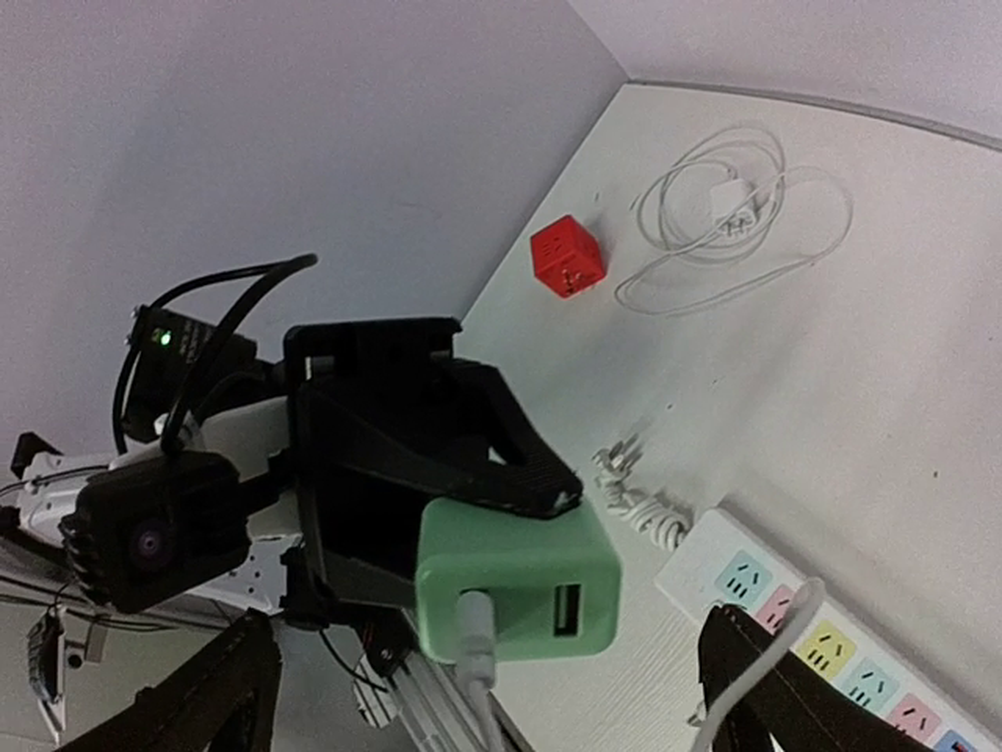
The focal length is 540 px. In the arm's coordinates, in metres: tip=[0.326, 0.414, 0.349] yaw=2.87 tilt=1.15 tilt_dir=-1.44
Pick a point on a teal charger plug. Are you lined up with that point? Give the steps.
Teal charger plug: pixel (551, 572)
Spot straight below the gripper: (486, 651)
Error right in the image ≈ 0.012 m
Error up in the image ≈ 0.015 m
Image right, in the arm's axes = (cos(yaw), sin(yaw)) = (cos(2.87), sin(2.87)) = (-0.963, 0.268)
Image up, in the arm's axes = (-sin(yaw), cos(yaw)) = (-0.268, -0.963)
Move = error right × image right + error up × image up = 0.012 × (-0.963, 0.268) + 0.015 × (-0.268, -0.963) = (-0.016, -0.011) m
Goal = tip + move = (0.326, 0.414) + (-0.016, -0.011) = (0.310, 0.403) m
Distance to move = √((-0.016)² + (-0.011)²) = 0.019 m
Lined up (within 0.02 m)? 0.019 < 0.02, so yes
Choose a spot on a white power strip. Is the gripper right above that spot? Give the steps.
White power strip: pixel (722, 564)
Spot straight below the gripper: (486, 651)
Error right in the image ≈ -0.048 m (measured in the arm's xy plane; from this camera angle, the point appears right of the landing spot)
Error up in the image ≈ 0.057 m
Image right, in the arm's axes = (cos(yaw), sin(yaw)) = (cos(2.87), sin(2.87)) = (-0.963, 0.268)
Image up, in the arm's axes = (-sin(yaw), cos(yaw)) = (-0.268, -0.963)
Move = error right × image right + error up × image up = -0.048 × (-0.963, 0.268) + 0.057 × (-0.268, -0.963) = (0.031, -0.068) m
Goal = tip + move = (0.326, 0.414) + (0.031, -0.068) = (0.357, 0.346) m
Distance to move = √(0.031² + (-0.068)²) = 0.075 m
Lined up (within 0.02 m)? 0.075 ≥ 0.02, so no
